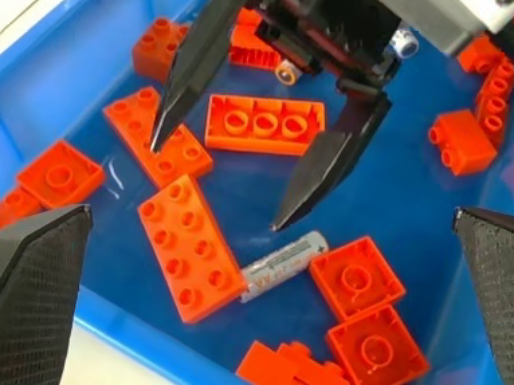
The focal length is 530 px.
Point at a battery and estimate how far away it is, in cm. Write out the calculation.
Location: (282, 263)
Endpoints: (244, 285), (326, 241)
Apparent size = sqrt((326 - 244)^2 + (285 - 241)^2) = 93 px
True size ≈ 4.0 cm
Distance = focal length * true size / apparent size = 530 * 4.0 / 93 = 22.8 cm
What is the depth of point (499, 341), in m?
0.088
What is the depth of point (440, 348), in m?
0.211
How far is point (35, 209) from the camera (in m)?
0.240
